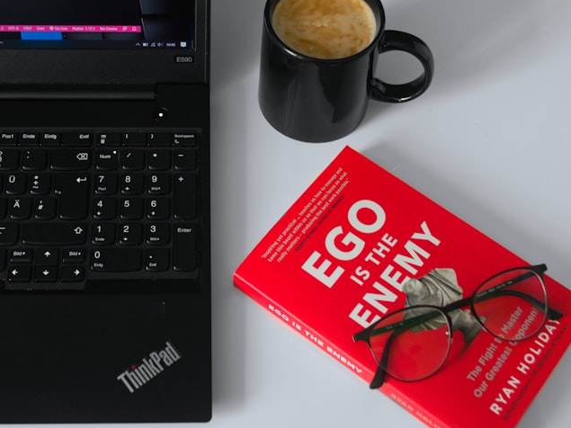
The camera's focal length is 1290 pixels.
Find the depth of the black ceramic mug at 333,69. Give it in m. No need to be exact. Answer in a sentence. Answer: The range from the camera to the black ceramic mug at 333,69 is 0.86 metres.
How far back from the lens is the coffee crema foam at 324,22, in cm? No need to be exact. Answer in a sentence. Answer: In camera coordinates, the coffee crema foam at 324,22 has a depth of 91 centimetres.
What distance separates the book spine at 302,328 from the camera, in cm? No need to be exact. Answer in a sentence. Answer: The estimated depth of the book spine at 302,328 from the camera is 85 centimetres.
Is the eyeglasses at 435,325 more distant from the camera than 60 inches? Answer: No.
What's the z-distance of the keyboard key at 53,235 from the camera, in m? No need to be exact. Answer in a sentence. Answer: Looking through the camera, the keyboard key at 53,235 is about 0.87 metres away.
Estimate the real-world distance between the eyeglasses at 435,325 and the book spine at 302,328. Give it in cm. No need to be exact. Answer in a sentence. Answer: A string stretched from the eyeglasses at 435,325 to the book spine at 302,328 would measure 9 centimetres.
